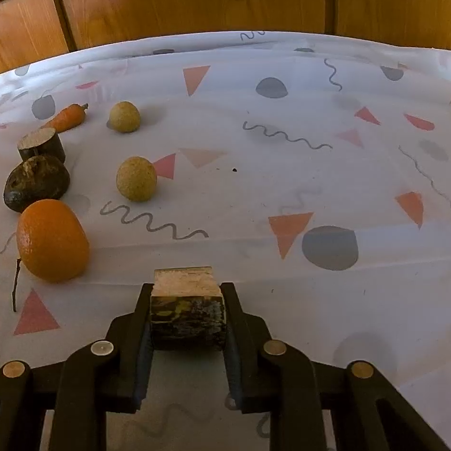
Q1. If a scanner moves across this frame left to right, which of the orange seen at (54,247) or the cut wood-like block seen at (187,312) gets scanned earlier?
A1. The orange

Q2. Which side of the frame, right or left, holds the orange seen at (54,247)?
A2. Left

